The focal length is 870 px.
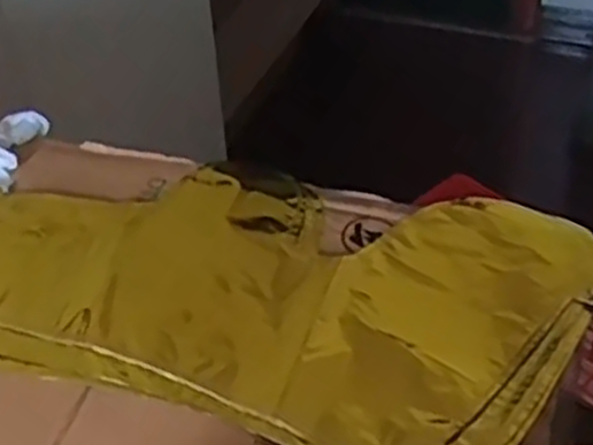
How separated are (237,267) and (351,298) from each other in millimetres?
71

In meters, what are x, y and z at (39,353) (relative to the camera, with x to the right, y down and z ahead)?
(-0.152, 0.078, 0.508)

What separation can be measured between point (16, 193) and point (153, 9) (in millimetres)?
879

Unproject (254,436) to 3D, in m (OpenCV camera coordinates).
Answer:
(-0.022, 0.114, 0.465)

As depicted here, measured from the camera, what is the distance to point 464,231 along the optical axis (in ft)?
1.891

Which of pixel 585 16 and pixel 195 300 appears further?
pixel 585 16

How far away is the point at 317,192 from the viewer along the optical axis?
62.2 cm

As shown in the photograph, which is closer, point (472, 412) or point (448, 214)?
point (472, 412)

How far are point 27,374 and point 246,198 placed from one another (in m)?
0.191

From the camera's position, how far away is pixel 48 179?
2.105 feet

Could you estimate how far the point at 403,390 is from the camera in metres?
0.481

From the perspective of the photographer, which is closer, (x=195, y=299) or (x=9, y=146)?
(x=195, y=299)

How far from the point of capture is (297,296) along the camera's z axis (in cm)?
52.8

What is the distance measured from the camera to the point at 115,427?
1.546ft

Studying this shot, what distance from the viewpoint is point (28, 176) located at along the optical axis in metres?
0.643

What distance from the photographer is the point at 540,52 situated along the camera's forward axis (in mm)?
2129

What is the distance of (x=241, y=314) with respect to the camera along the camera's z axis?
0.501 m

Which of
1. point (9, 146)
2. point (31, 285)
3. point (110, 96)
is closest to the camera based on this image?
point (31, 285)

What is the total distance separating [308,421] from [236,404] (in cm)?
4.1

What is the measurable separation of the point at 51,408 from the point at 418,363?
0.676 ft

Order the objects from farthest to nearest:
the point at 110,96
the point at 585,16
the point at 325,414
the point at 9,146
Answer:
the point at 585,16, the point at 110,96, the point at 9,146, the point at 325,414

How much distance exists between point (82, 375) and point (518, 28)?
2.500 meters

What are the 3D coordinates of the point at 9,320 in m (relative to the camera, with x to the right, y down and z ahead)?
(-0.176, 0.060, 0.527)
